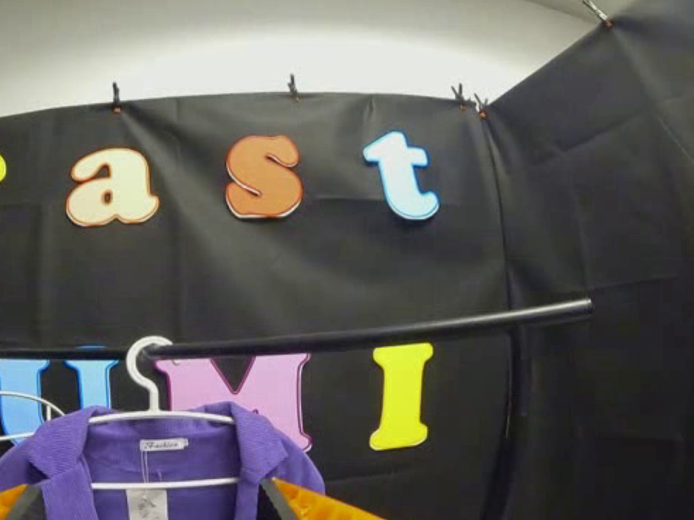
Where along the depth axis is the point at (308, 143), counting from the camera? Roughly is fine. Write numbers in words.
Answer: One thousand one hundred seventy-nine millimetres.
If I'm looking through this camera, how far away is the dark rail seen at (369, 338)? Roughly is fine. Write numbers in words.
Answer: Three hundred fifty-nine millimetres.
How far would I have to move to get from the point at (451, 287) to the dark rail seen at (369, 338) in a straight line? Roughly is fine. Write numbers in words.
Answer: Eight hundred fifty-three millimetres.
Depth estimate for the point at (36, 105), please. Roughly is fine. Write numbers in words.
Answer: One thousand two hundred ninety-one millimetres.
For this image, determine the depth of the point at (451, 287). Roughly is fine. Write numbers in words.
Answer: One thousand one hundred seventy-one millimetres.
distance from camera to the point at (64, 253)? Roughly is fine. Write numbers in words.
Answer: Eight hundred seventy millimetres.
When you look at this photo, can you tell me which of the two, the point at (276, 24) or the point at (211, 294), is positioned farther away from the camera that took it?
Answer: The point at (276, 24).
Find the depth of the point at (2, 149). Roughly is fine. Write numbers in words.
Answer: Eight hundred seventy-seven millimetres.
